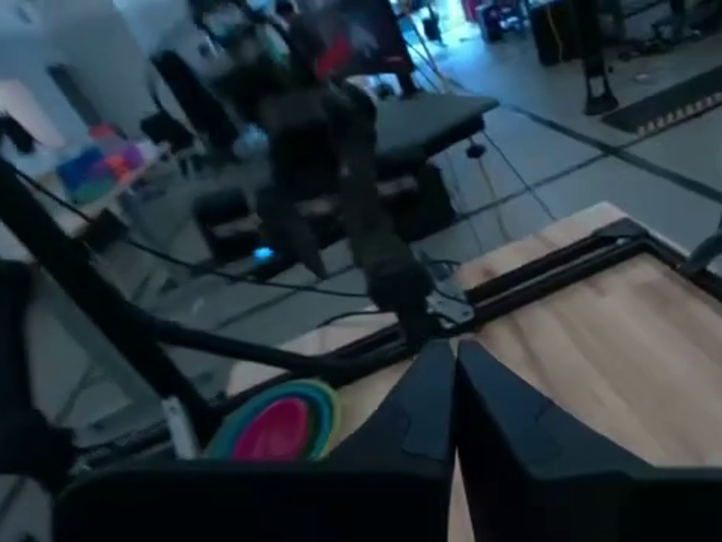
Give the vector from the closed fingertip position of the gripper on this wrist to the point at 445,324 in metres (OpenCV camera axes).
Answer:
(0.109, 0.062, 0.625)

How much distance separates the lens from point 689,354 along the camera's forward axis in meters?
0.535

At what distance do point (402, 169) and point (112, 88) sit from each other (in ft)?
17.293

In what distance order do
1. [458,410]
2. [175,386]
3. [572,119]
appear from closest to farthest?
[458,410], [175,386], [572,119]

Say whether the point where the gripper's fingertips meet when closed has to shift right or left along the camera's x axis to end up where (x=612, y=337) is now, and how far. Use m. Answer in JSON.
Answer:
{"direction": "right", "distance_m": 0.306}

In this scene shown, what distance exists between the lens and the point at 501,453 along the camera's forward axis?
0.067 m

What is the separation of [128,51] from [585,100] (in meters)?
4.107

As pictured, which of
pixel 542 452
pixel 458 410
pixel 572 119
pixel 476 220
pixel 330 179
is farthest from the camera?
pixel 572 119

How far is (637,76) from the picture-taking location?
3.560 m

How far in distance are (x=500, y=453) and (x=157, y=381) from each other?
72.7 centimetres

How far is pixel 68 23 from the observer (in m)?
4.557

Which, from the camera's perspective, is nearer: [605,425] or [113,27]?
[605,425]

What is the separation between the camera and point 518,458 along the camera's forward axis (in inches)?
2.37

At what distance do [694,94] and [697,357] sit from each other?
3.223 m

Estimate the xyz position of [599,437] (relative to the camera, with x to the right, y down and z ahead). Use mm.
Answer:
(31, 22, 61)

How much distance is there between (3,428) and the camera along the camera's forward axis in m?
0.737

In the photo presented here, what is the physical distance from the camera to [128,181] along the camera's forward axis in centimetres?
253.7

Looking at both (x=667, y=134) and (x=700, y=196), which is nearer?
(x=700, y=196)

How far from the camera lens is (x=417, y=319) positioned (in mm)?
734

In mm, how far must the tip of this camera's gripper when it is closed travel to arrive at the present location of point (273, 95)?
354

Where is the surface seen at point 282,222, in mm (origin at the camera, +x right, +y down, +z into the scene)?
(-59, -37, 380)

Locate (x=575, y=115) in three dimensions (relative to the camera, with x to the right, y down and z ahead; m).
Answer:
(1.489, -1.081, 3.275)

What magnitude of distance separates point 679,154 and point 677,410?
2478mm

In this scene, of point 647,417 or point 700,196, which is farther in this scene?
point 700,196

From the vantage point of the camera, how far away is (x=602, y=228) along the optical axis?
30.49 inches

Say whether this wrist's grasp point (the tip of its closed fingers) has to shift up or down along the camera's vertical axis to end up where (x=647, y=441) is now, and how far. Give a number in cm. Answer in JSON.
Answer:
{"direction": "down", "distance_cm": 15.7}

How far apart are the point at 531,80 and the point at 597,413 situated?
4343 millimetres
